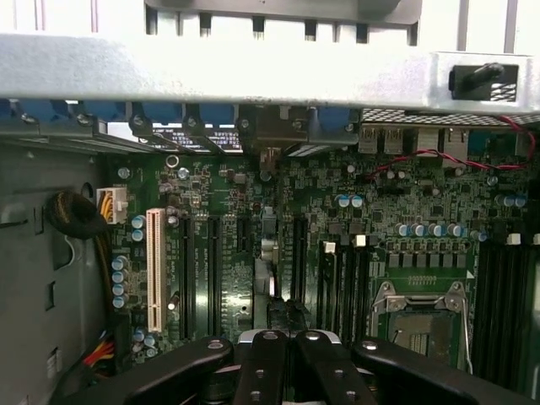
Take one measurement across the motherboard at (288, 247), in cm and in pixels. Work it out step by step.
Real size ≈ 31.4 cm
Edges: (113, 242), (533, 255)
Apparent size = √((533 - 113)² + (255 - 242)²) = 420 px
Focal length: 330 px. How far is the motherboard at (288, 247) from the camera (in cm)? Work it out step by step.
Distance = focal length × real size / apparent size = 330 × 31.4 / 420 = 24.7 cm
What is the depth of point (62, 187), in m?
0.188
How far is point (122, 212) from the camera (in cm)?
22.8
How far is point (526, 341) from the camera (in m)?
0.260
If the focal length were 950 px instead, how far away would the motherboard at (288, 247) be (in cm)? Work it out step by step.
Distance = focal length × real size / apparent size = 950 × 31.4 / 420 = 71.0 cm
